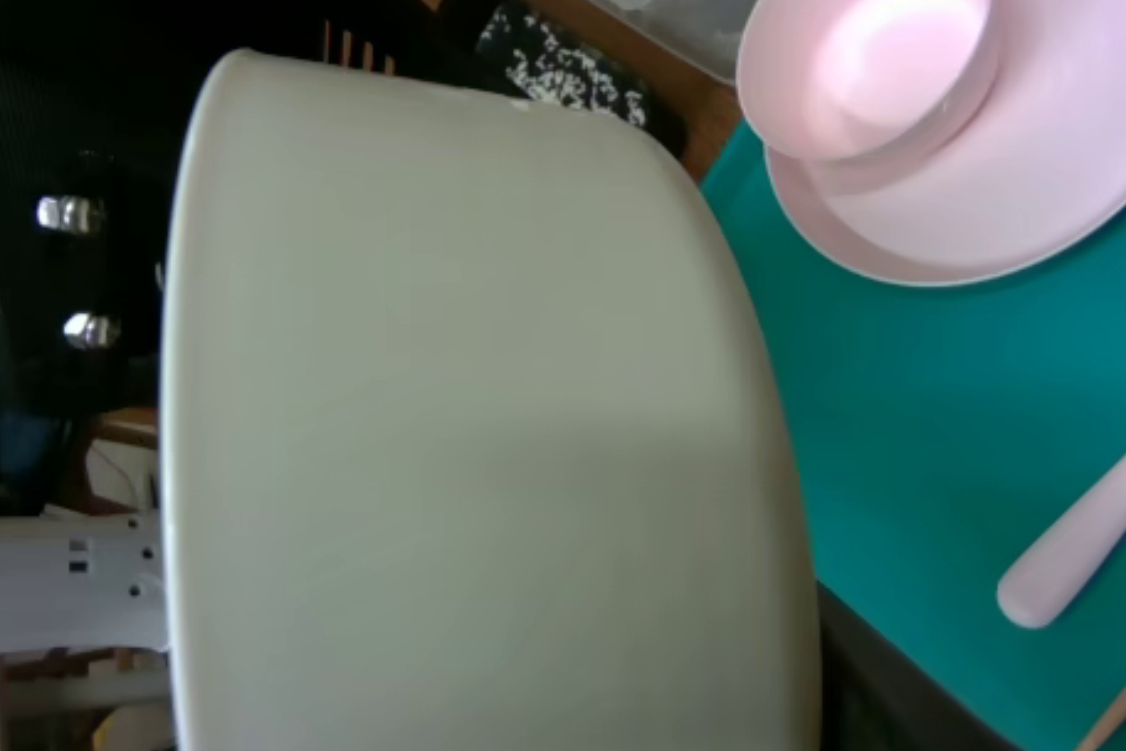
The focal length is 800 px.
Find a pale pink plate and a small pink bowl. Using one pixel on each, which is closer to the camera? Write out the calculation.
Pale pink plate: pixel (1072, 137), depth ≈ 32.0 cm
Small pink bowl: pixel (867, 48), depth ≈ 38.9 cm
Compare the depths: 32.0 < 38.9
Closer to the camera: pale pink plate
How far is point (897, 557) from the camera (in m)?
0.342
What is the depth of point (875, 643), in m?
0.073
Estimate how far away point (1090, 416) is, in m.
0.302
